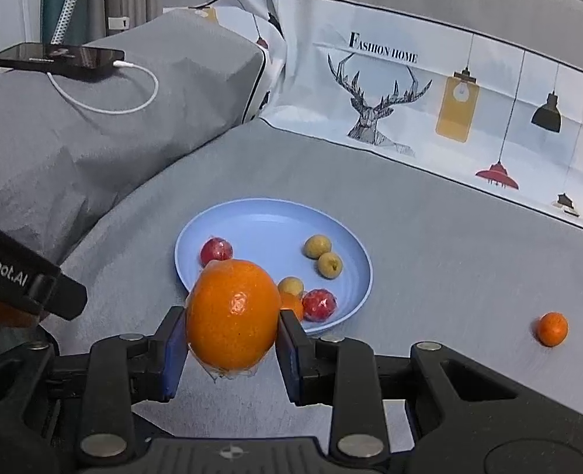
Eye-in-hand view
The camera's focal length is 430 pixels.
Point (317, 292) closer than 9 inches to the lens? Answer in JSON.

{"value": false}

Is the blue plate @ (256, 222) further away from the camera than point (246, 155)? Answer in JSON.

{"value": false}

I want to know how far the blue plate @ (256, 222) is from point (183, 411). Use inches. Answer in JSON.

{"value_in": 9.5}

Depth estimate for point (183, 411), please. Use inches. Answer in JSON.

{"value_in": 12.4}

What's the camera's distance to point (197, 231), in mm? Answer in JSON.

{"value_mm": 454}

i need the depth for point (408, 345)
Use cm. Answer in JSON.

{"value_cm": 39.6}

